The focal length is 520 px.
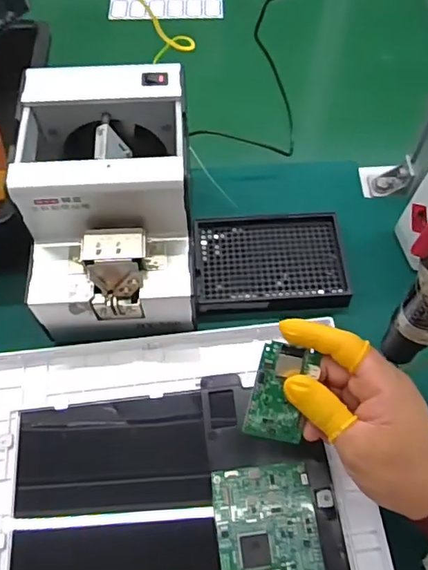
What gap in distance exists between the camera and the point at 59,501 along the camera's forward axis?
584 mm

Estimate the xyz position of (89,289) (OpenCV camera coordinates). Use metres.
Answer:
(-0.093, 0.004, 0.394)

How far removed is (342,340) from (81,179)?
0.681ft

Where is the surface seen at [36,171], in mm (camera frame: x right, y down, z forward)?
(-123, -79, 364)

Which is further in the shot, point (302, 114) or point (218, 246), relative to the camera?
point (302, 114)

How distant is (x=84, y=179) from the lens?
1.198 feet

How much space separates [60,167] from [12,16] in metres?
0.30

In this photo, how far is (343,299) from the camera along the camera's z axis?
0.47 m

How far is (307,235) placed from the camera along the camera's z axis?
1.627 ft

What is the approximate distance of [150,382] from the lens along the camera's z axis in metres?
0.43

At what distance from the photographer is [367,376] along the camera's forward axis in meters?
0.32

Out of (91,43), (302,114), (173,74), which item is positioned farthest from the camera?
(302,114)

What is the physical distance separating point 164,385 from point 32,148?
21.3cm

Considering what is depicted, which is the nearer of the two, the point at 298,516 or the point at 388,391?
the point at 388,391

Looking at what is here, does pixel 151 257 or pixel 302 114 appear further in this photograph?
pixel 302 114

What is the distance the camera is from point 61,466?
1.919 ft

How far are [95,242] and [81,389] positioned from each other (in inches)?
4.92

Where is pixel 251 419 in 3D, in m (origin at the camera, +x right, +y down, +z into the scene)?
(0.025, 0.089, 0.345)

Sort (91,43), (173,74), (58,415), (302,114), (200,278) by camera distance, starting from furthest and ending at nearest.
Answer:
(302,114), (91,43), (58,415), (200,278), (173,74)

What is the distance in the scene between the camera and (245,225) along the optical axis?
19.71 inches

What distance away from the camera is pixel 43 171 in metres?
0.36

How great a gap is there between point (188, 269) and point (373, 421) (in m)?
0.17

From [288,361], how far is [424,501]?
0.12m
